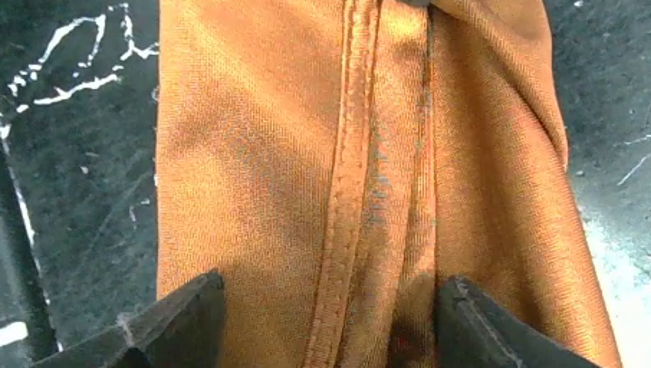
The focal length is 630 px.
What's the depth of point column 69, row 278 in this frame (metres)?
0.178 m
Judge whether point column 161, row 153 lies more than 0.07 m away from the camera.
yes
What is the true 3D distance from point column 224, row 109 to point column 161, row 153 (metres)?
0.021 m
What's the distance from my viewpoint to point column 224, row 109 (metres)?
0.151 m
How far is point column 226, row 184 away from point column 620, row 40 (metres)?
0.104 m
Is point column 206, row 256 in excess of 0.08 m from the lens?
yes
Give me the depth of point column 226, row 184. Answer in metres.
0.150 m
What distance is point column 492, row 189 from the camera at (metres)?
0.144 m
